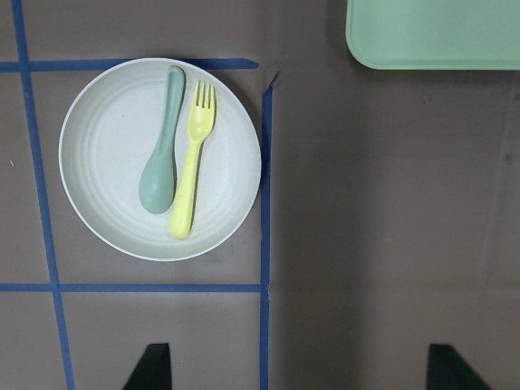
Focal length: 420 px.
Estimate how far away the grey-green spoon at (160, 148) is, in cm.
43.5
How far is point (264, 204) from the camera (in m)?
0.462
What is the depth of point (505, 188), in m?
0.445
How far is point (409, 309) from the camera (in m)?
0.491
